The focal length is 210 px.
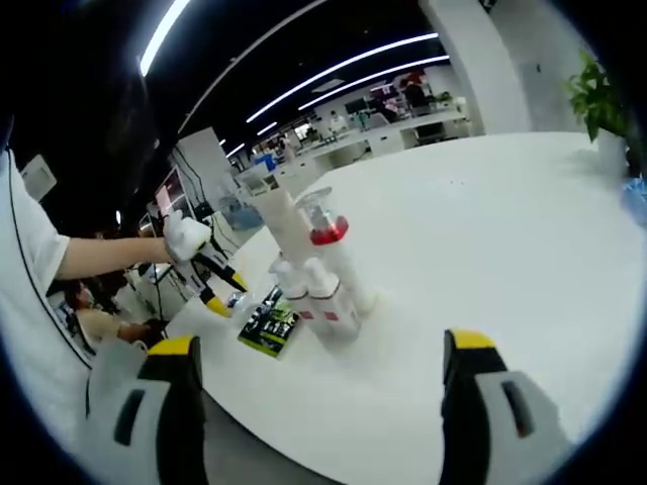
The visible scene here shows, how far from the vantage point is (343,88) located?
4231 millimetres

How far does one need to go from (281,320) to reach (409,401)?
0.228m

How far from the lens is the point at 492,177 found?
39.3 cm

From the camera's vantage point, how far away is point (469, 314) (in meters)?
0.188

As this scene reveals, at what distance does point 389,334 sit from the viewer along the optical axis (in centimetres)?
22.3

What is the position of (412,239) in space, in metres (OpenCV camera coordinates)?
(0.162, -0.003, 0.352)

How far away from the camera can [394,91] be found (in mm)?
3636

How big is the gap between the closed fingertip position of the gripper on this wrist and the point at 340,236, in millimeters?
107

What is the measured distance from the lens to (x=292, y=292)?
22.3 cm

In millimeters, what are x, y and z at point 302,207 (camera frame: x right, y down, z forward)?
(-20, -36, 222)

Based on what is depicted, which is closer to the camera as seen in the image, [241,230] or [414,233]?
[414,233]

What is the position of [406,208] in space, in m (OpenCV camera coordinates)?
(0.196, -0.075, 0.455)

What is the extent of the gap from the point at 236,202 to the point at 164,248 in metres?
3.786

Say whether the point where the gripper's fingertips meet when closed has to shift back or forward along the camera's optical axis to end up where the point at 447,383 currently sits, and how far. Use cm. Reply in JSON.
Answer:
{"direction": "back", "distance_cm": 6.1}

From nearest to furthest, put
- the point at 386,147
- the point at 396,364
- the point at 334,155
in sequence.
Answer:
1. the point at 396,364
2. the point at 386,147
3. the point at 334,155

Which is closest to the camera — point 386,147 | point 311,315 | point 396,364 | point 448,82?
point 396,364

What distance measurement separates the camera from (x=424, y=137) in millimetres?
2684

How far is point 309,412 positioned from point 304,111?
5767 mm

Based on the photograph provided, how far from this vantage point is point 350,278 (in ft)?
0.758

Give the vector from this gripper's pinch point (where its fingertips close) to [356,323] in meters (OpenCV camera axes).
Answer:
(0.031, 0.044, 0.112)

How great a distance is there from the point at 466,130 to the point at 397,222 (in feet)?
10.103

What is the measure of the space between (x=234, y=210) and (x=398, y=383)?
157.08 inches

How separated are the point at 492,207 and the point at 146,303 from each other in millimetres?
2394

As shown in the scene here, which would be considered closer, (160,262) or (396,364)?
(396,364)

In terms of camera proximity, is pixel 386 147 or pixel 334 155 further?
pixel 334 155

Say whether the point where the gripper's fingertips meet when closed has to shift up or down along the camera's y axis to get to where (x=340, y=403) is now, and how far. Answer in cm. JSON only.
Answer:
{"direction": "down", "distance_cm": 11.3}

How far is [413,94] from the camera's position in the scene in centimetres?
302.3
